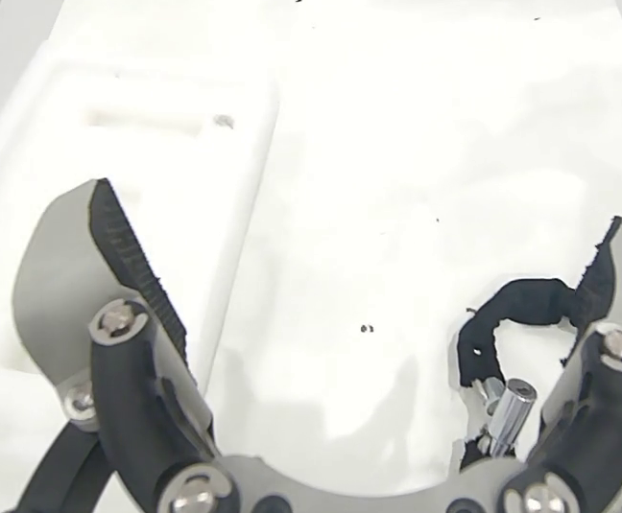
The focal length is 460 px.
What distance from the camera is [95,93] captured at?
1.261 feet

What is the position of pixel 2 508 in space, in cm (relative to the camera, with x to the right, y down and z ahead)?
(-18.7, 15.3, 31.0)

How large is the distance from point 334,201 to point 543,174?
0.610 ft

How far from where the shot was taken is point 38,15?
1.250 m

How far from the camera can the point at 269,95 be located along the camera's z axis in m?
0.378

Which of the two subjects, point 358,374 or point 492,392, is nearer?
point 492,392

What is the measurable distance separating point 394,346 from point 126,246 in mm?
256

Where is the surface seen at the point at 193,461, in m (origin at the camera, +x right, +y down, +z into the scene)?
(-0.018, 0.031, 0.076)

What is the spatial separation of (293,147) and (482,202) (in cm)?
16.9

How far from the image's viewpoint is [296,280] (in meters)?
0.356

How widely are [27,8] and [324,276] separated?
139.7 centimetres

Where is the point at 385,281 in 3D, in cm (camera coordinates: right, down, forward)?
(5.6, 1.9, 35.1)

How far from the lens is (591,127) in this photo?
1.280 feet

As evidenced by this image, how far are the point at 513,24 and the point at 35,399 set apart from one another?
519 millimetres

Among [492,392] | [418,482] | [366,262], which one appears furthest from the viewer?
[366,262]

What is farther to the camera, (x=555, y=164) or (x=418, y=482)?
(x=555, y=164)

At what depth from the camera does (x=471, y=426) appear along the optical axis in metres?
0.312

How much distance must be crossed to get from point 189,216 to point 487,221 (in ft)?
0.758

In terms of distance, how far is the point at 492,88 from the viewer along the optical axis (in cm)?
41.0

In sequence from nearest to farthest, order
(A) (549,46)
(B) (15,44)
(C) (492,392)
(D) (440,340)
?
(C) (492,392) → (D) (440,340) → (A) (549,46) → (B) (15,44)

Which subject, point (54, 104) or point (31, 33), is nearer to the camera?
point (54, 104)

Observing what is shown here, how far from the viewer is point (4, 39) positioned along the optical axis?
48.33 inches

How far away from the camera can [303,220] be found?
37.3cm
